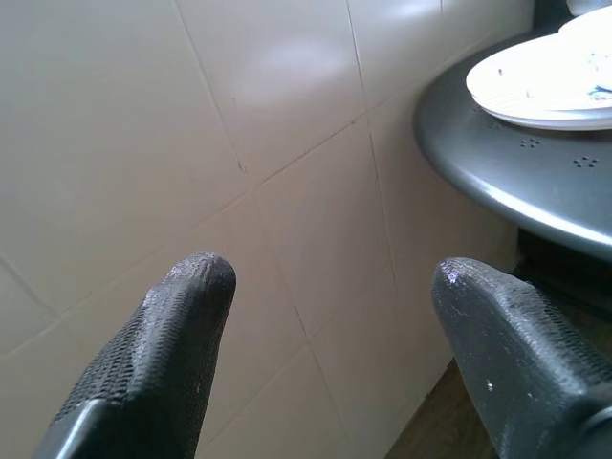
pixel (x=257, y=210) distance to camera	41 centimeters
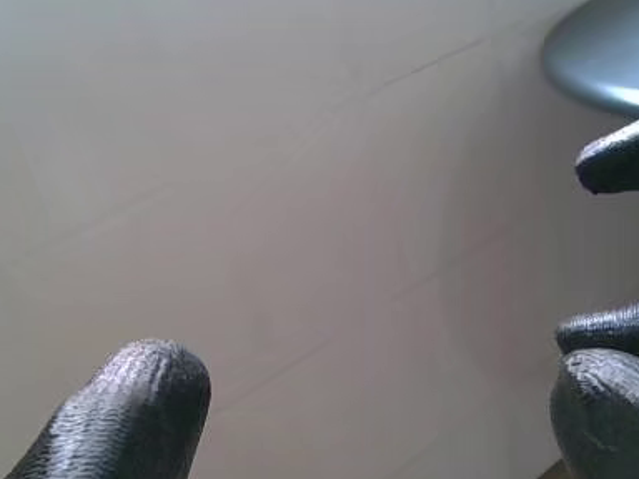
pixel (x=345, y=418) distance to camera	84 centimeters
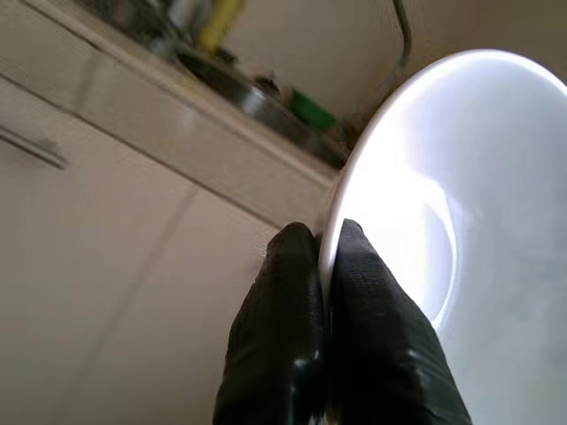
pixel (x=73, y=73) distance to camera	34 centimeters
